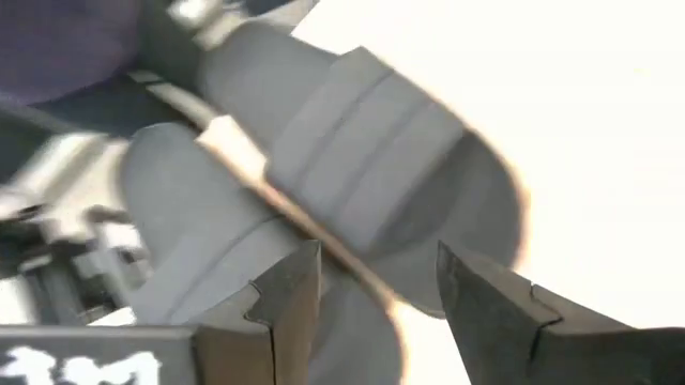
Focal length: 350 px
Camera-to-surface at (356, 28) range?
25.4 centimeters

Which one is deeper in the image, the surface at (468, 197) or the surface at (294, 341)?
the surface at (468, 197)

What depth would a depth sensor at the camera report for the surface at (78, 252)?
52.4 centimeters

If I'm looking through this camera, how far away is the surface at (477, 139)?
16.2 centimeters

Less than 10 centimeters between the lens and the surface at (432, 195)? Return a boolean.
false

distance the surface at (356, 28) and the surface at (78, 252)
54.1 centimeters

